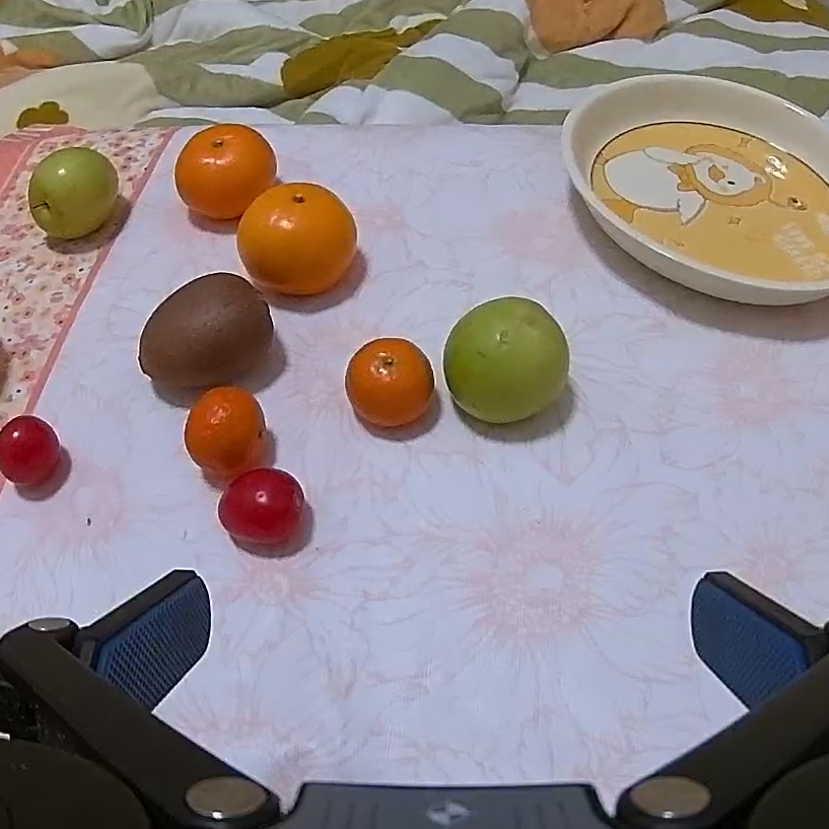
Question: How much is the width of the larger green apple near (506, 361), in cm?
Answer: Maybe 5 cm.

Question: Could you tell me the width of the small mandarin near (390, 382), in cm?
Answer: roughly 4 cm

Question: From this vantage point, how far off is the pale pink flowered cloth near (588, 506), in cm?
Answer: The pale pink flowered cloth near (588, 506) sits about 30 cm away.

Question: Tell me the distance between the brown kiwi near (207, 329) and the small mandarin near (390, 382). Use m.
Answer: ~0.08 m

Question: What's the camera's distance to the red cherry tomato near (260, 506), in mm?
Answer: I'd estimate 276 mm.

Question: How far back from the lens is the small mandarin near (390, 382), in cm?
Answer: It's 31 cm away.

